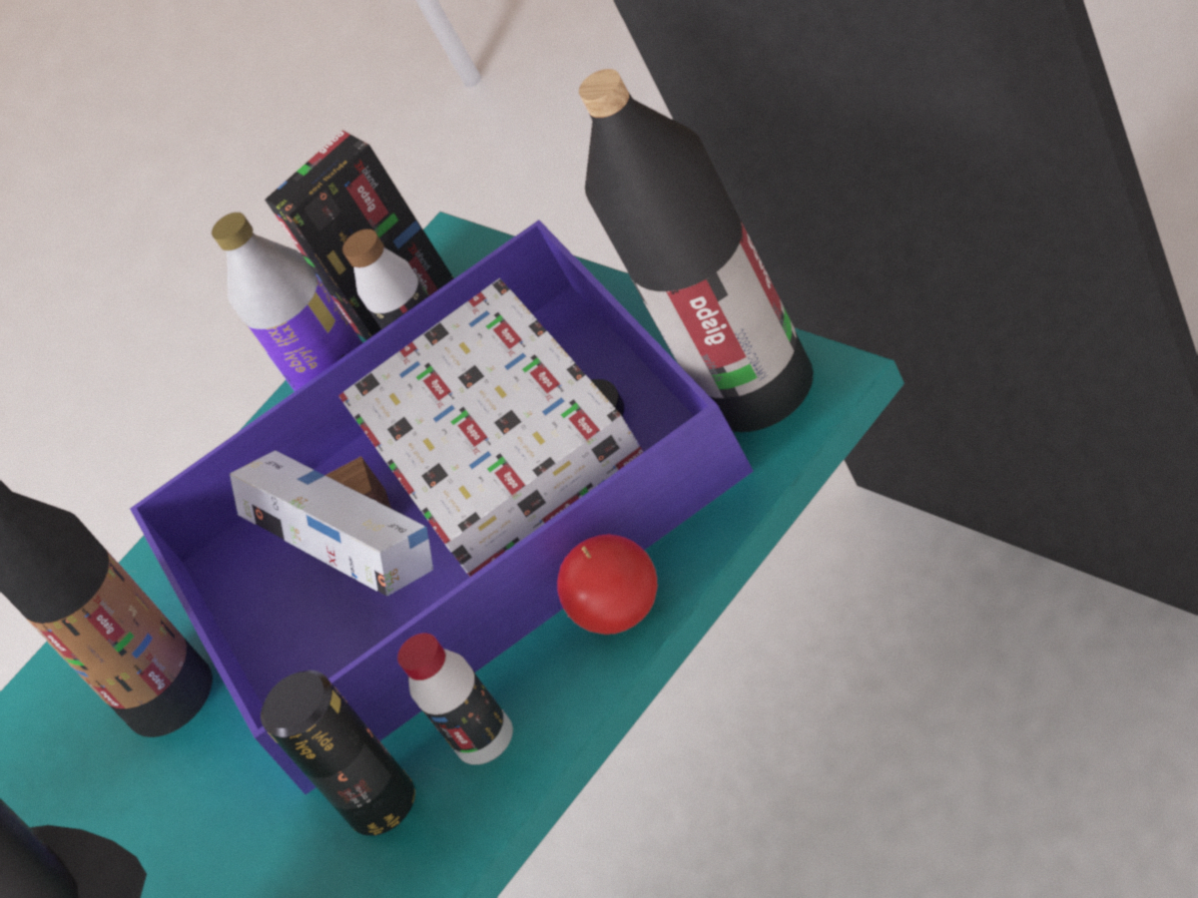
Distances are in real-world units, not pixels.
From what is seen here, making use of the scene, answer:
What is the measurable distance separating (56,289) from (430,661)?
216.7 cm

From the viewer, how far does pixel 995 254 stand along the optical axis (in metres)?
2.043

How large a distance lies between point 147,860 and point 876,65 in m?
0.878

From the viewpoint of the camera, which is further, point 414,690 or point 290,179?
point 290,179

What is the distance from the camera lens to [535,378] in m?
1.695

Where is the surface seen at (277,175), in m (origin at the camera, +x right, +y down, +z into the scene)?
(-0.491, -0.418, 3.506)

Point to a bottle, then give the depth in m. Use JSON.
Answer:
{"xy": [283, 302], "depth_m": 1.808}

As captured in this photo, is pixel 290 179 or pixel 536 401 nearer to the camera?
pixel 536 401

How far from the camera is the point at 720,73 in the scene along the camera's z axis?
2.110 m

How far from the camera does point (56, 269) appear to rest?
357.9 cm

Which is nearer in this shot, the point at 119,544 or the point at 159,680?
the point at 159,680

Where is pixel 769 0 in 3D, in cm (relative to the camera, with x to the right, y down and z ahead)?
(14.5, -38.3, 196.3)

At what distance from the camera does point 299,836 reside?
5.339ft

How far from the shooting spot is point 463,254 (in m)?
1.987

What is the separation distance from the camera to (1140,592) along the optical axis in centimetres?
236.8

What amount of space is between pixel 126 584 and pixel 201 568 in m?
0.173

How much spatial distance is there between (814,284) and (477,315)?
0.630 meters

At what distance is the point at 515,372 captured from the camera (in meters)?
1.708
